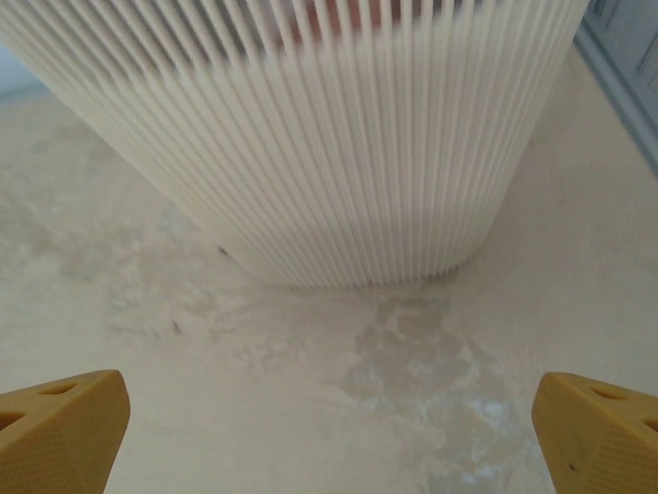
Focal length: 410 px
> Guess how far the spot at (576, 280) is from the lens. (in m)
0.265 metres
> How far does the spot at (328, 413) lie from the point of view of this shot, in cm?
25.4 centimetres
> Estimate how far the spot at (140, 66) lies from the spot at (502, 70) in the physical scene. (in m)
0.107 metres
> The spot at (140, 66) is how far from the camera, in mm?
113 millimetres
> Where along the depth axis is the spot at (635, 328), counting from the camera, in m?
0.245 metres
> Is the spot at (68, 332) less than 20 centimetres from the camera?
No
